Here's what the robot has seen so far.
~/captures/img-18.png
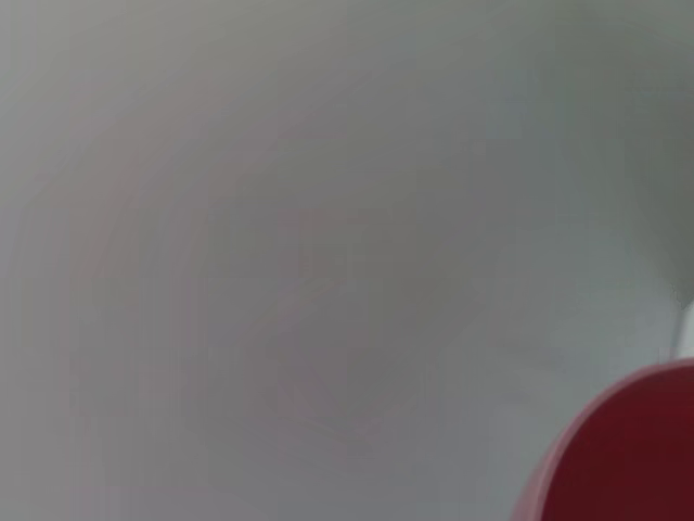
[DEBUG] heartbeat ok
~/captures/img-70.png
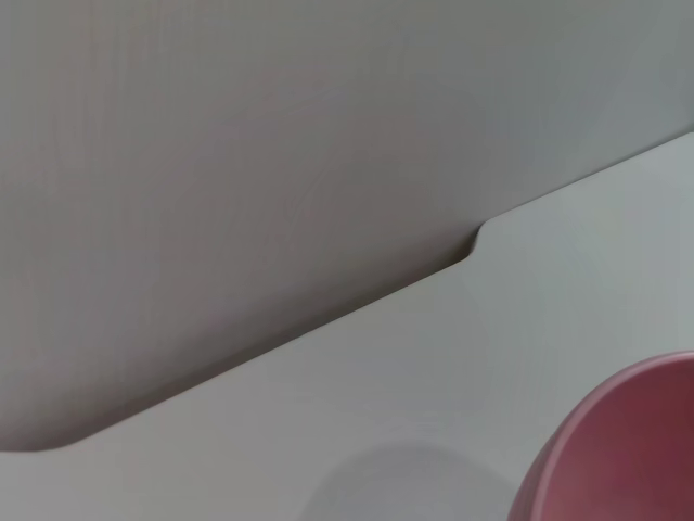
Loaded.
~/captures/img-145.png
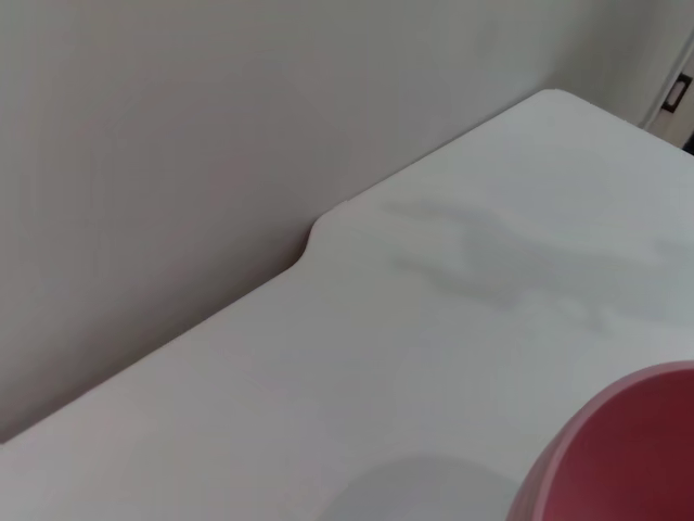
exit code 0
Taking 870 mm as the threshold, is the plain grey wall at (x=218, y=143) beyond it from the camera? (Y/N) N
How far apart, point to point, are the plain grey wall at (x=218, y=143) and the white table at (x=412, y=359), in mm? 166 mm
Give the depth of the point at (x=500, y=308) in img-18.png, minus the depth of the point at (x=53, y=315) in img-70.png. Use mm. 232 mm
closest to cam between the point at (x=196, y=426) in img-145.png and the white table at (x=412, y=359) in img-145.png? The point at (x=196, y=426) in img-145.png
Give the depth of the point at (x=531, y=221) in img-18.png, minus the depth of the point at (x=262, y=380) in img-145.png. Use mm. 247 mm
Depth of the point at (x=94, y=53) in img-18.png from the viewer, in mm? 512 mm
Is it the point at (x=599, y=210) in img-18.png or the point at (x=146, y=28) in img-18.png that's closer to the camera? The point at (x=146, y=28) in img-18.png
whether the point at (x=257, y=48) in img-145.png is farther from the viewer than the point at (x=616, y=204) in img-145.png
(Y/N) N
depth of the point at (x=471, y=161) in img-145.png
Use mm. 566 mm
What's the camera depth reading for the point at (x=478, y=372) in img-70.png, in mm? 417 mm
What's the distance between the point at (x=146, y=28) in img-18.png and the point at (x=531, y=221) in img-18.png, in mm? 371 mm
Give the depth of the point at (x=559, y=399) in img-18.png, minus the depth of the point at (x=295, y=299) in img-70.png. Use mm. 97 mm
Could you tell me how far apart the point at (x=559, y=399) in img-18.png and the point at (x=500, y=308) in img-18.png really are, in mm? 83 mm
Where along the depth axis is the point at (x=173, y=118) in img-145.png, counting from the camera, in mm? 318 mm
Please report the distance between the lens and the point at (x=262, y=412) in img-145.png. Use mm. 346 mm
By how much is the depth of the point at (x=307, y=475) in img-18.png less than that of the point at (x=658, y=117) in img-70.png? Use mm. 221 mm
